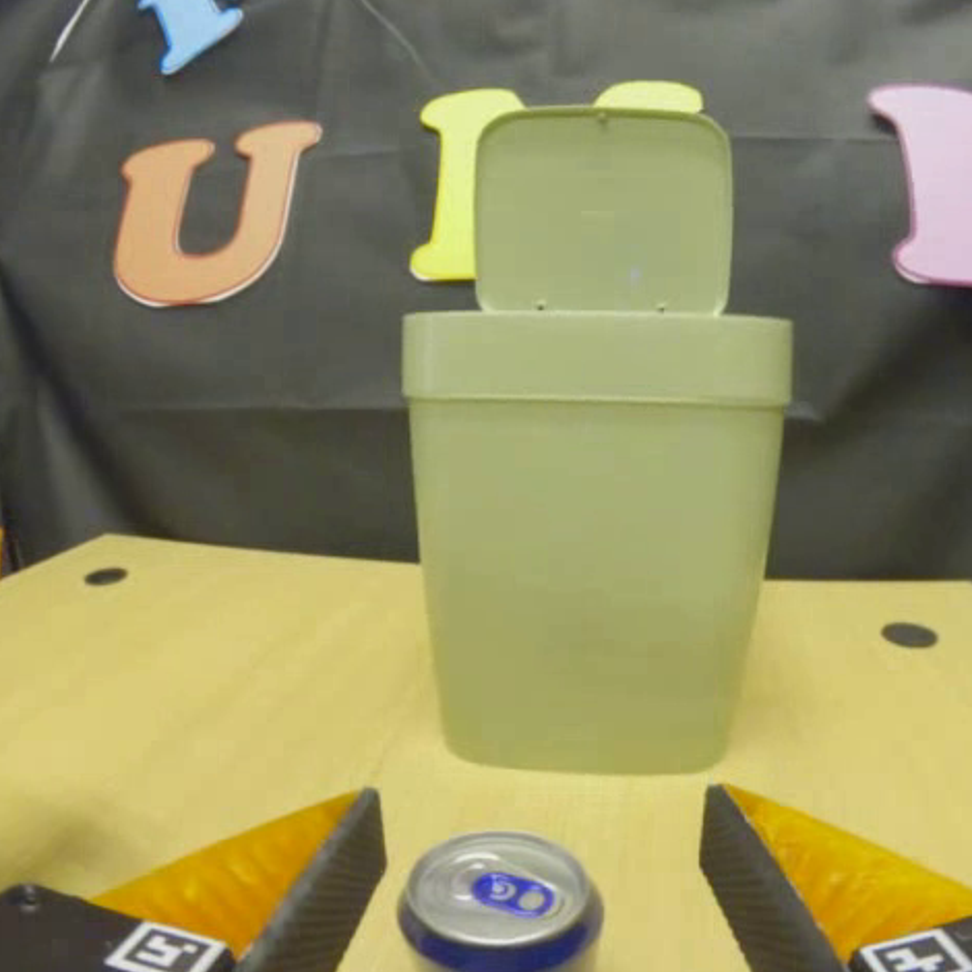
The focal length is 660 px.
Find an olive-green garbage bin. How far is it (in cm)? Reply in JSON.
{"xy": [590, 555], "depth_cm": 33.0}
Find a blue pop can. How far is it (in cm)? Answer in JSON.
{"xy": [501, 933], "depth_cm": 12.8}
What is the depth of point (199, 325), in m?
0.739
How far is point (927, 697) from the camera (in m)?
0.439
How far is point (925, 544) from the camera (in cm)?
68.7
